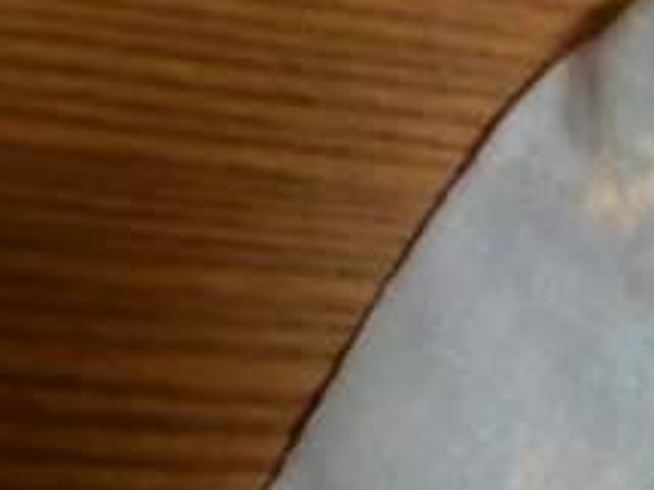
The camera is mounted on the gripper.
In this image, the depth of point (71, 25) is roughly 116 mm.
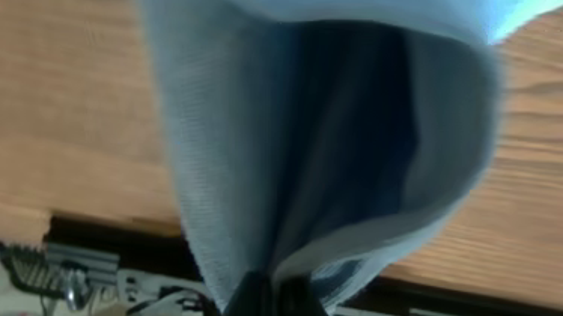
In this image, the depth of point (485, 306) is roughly 362 mm.
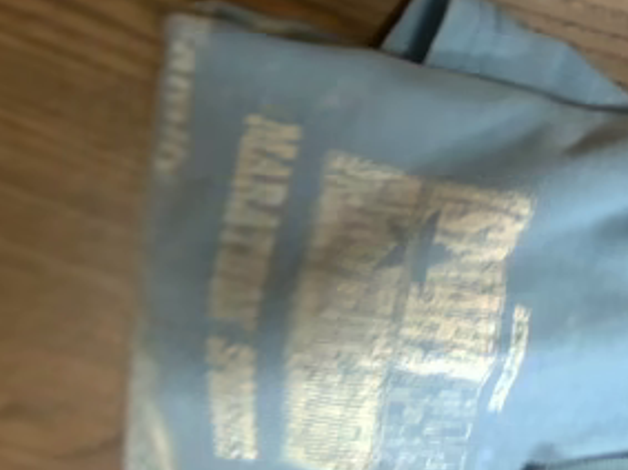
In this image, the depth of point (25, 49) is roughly 192 mm.
